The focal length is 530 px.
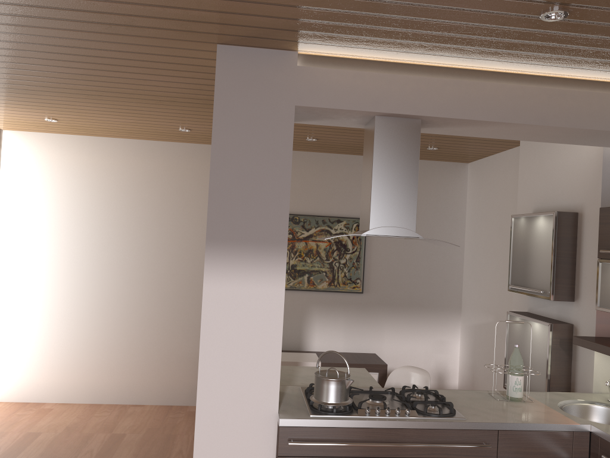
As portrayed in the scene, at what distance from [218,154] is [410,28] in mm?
1057

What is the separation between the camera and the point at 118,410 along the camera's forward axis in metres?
5.17

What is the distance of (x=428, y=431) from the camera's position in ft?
8.53

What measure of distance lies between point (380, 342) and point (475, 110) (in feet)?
11.3

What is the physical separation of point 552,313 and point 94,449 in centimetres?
367

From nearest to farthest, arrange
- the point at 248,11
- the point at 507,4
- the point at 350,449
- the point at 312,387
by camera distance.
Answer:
the point at 507,4, the point at 248,11, the point at 350,449, the point at 312,387

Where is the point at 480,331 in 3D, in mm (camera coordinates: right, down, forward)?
(1749, 1018, 5266)

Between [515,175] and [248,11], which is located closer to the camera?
[248,11]

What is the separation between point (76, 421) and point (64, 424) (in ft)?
0.37

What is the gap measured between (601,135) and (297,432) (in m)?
2.28

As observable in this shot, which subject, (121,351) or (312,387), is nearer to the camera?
(312,387)

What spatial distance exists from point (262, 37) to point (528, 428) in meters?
2.32

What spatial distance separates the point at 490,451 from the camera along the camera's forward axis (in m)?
2.63

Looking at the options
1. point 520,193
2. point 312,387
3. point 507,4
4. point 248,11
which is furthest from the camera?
point 520,193

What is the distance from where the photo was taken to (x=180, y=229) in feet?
17.9

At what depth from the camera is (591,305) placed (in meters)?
3.37

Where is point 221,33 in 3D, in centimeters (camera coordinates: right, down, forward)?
(-39, -91, 245)

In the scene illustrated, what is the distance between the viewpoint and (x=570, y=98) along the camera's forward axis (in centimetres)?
279

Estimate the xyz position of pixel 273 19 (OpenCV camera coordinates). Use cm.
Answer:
(-14, -90, 227)

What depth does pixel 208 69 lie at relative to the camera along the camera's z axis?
9.84 ft

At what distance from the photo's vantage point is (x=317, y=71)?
265 centimetres

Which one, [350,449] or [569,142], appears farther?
[569,142]

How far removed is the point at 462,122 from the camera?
2801 millimetres
